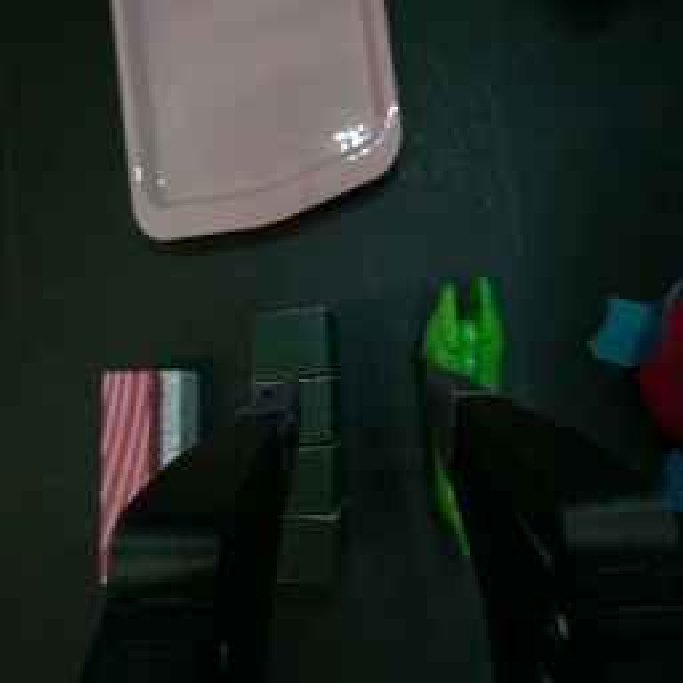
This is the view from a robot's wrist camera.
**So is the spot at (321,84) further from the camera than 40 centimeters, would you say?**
no

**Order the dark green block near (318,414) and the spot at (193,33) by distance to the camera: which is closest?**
I'd say the dark green block near (318,414).

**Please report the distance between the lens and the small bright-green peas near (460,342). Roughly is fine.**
18 centimeters, roughly.

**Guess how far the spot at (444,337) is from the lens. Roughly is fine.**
I'd say 18 centimeters.

